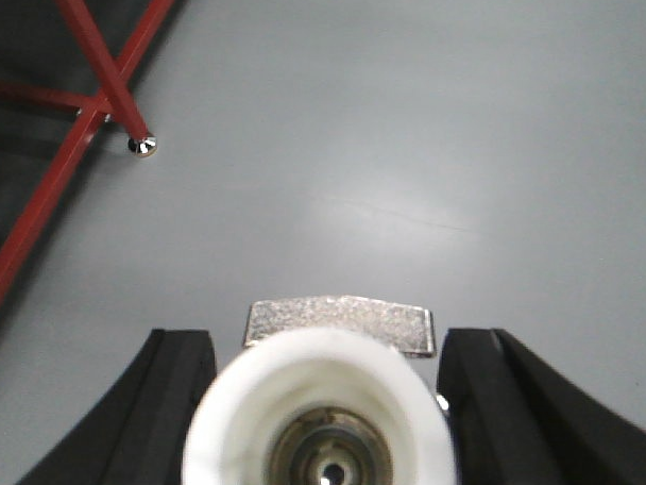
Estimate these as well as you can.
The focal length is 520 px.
which one is more distant the white valve at [322, 401] or the spot at [219, 84]
Return JSON.
Answer: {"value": "spot at [219, 84]"}
Is the spot at [640, 296] more than 0.97 m from where the picture was taken? Return JSON.
Answer: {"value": true}
Estimate the distance between the camera and the spot at [181, 131]. Report lengths in m. Return JSON.
Answer: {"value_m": 1.47}
